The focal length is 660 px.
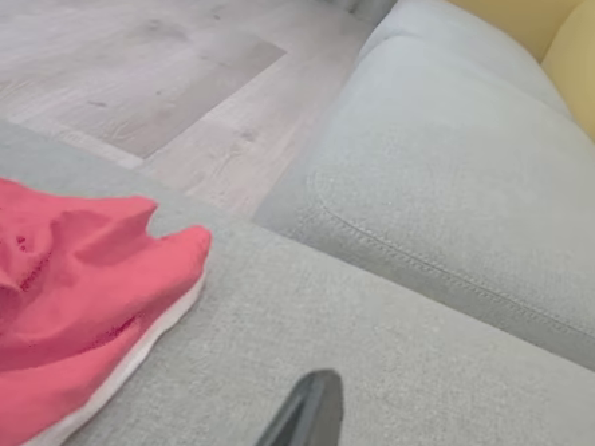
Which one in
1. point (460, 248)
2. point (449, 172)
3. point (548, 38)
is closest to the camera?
point (460, 248)

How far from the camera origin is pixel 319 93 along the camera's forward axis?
84.93 inches

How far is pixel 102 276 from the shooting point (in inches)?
11.07

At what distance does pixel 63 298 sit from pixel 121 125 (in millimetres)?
1170

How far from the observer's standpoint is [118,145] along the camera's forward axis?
4.283ft

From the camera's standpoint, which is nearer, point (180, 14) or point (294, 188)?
point (294, 188)

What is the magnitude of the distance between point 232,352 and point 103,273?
6.0 cm

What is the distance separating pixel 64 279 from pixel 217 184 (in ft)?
3.473

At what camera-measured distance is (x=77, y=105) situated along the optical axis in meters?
1.391

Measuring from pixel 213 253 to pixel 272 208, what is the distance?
269 mm

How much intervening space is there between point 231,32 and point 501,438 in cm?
214.6

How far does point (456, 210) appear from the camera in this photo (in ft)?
2.081

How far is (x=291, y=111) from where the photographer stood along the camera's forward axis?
1869 millimetres

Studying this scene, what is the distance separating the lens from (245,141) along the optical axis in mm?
1559

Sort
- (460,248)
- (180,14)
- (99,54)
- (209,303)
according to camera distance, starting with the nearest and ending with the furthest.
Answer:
(209,303)
(460,248)
(99,54)
(180,14)

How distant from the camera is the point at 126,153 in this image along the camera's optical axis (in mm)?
1287

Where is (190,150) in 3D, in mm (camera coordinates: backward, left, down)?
(-1408, 197, -135)

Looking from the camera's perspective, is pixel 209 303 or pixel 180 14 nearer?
pixel 209 303

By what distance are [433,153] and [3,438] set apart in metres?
0.609

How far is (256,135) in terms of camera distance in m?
1.615

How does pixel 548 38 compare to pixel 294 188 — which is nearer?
pixel 294 188

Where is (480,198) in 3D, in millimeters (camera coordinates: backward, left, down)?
(-671, -187, -28)

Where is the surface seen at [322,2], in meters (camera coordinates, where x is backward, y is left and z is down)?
(-3.556, -0.145, -1.098)
